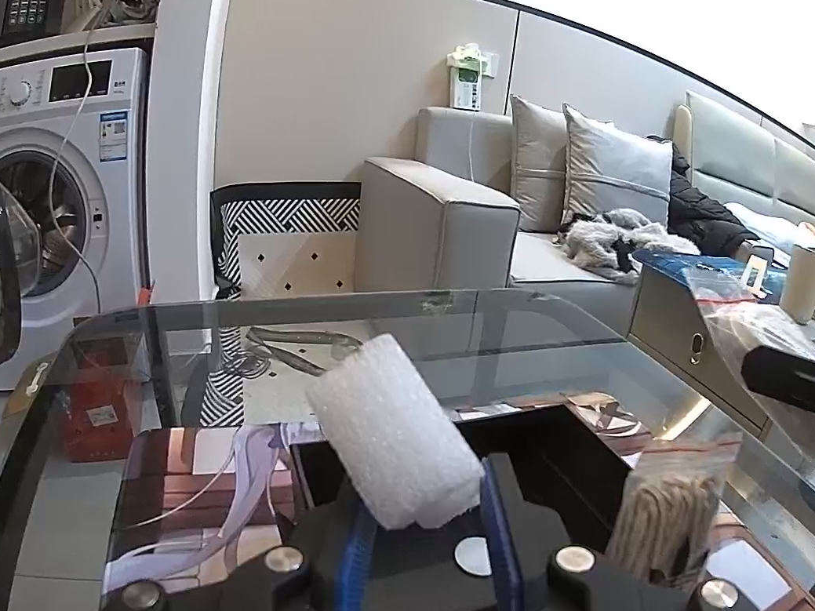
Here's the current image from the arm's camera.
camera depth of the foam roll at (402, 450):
92 millimetres.
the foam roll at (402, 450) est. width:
24 millimetres.
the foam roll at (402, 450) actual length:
40 millimetres.
